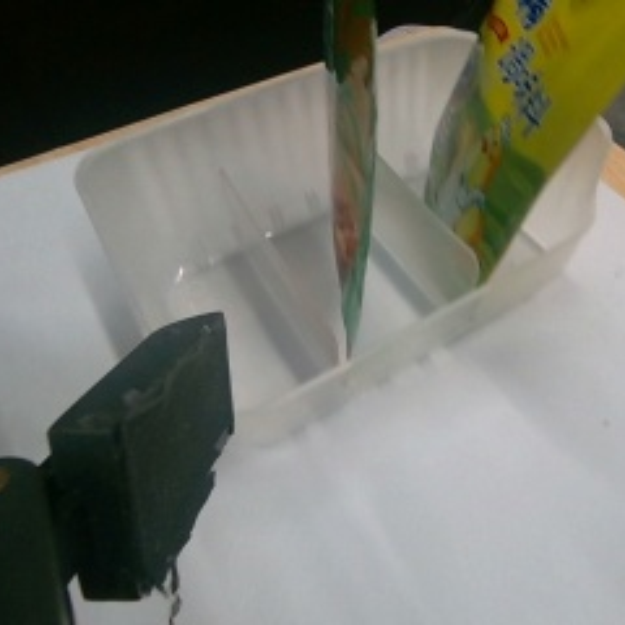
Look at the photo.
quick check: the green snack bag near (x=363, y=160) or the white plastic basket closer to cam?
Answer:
The green snack bag.
